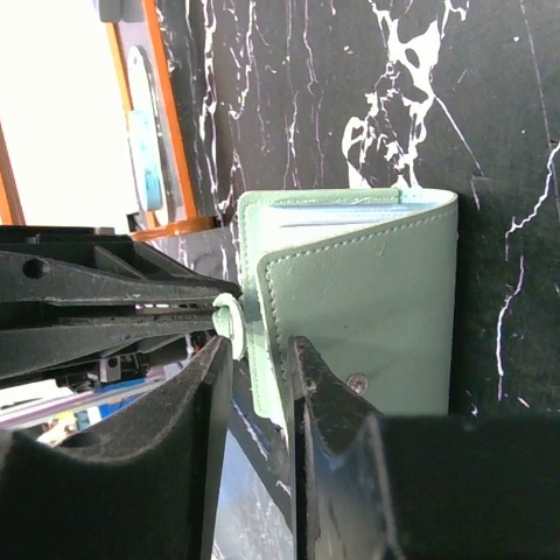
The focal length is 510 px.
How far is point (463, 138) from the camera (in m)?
0.167
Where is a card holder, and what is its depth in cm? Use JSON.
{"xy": [349, 250], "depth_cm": 15.9}
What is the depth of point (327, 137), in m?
0.242
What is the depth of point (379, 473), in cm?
3.4
